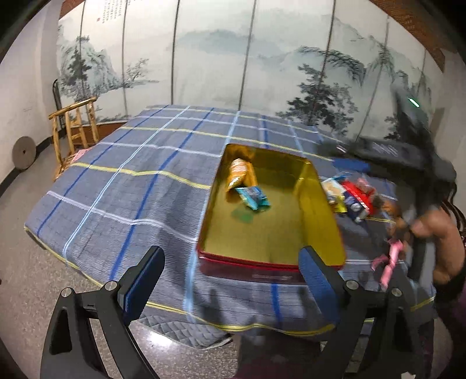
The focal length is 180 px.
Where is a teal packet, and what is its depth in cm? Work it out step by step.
Pixel: (251, 196)
Opposite edges: (243, 202), (262, 191)
Size in the image = sqrt((262 - 243)^2 + (202 - 191)^2) = 22 px
Actual size ≈ 3.6 cm
Depth = focal length * actual size / size in the image = 180 * 3.6 / 22 = 29.5 cm
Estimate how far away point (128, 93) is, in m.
1.109
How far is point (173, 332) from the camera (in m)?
0.554
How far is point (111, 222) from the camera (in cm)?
22.9
